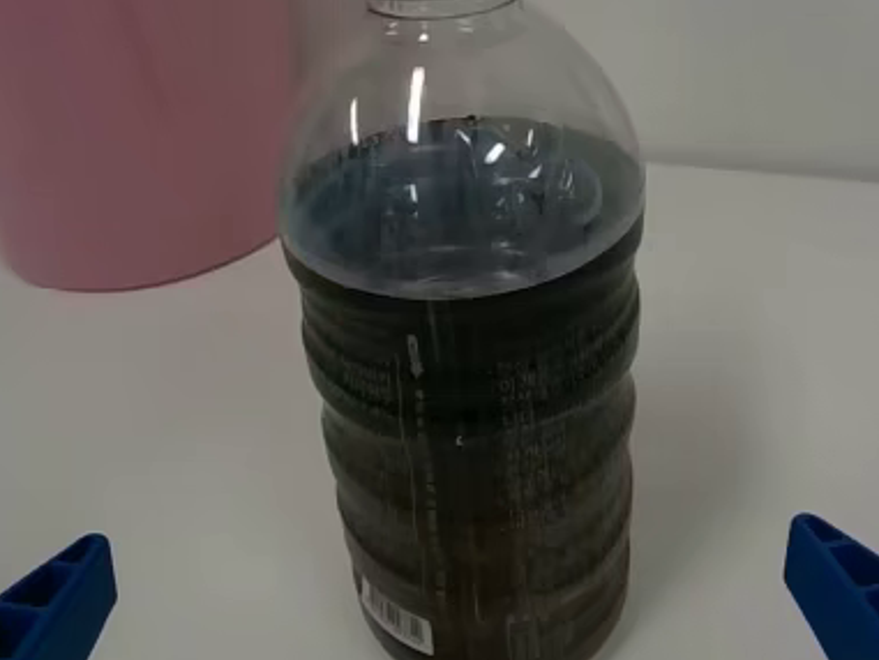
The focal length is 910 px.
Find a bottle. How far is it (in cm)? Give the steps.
Location: (464, 229)
Endpoints: (287, 252), (633, 252)
Size in pixels = 633 − 287 = 346 px
Physical size ≈ 6.1 cm
Distance from the camera = focal length × physical size ÷ size in pixels = 910 × 6.1 ÷ 346 = 16.0 cm
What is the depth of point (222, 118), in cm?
35.8
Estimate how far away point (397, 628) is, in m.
0.205
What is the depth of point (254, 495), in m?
0.273
